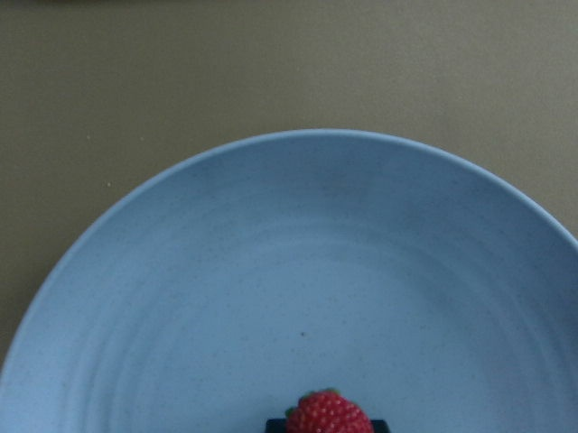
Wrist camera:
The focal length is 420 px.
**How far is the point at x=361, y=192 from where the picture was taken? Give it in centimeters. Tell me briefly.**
16 cm.

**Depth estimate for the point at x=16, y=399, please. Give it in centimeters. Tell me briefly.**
Looks like 14 cm.

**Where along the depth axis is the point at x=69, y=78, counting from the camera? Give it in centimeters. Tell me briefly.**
Looks like 19 cm.

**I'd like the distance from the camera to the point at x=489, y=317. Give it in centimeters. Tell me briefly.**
16 cm or so.

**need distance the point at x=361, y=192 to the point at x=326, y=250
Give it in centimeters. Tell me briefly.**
Just about 3 cm.

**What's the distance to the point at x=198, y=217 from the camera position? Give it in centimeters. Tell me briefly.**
Somewhere near 16 cm.

